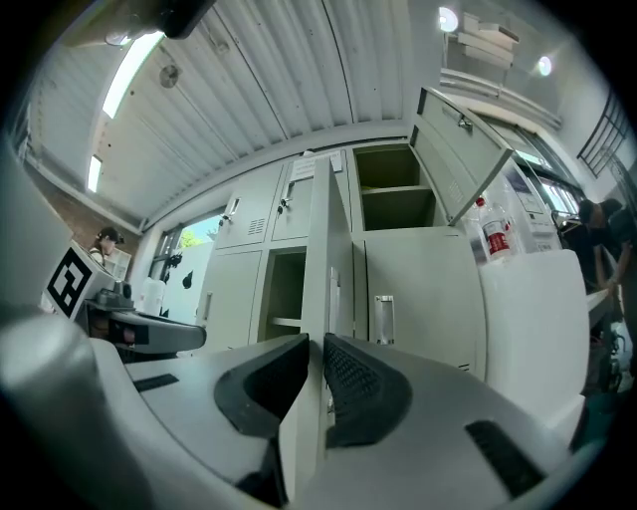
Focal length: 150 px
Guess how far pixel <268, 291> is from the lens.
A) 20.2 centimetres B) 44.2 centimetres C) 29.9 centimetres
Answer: B
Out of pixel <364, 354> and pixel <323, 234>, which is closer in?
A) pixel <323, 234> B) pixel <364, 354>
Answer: B
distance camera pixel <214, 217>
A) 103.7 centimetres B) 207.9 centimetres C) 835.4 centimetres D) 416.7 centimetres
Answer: B
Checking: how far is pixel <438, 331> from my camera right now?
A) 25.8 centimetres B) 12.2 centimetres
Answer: A
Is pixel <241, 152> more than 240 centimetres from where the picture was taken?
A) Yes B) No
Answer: B
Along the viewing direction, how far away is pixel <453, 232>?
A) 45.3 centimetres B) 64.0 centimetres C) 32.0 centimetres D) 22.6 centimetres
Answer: C
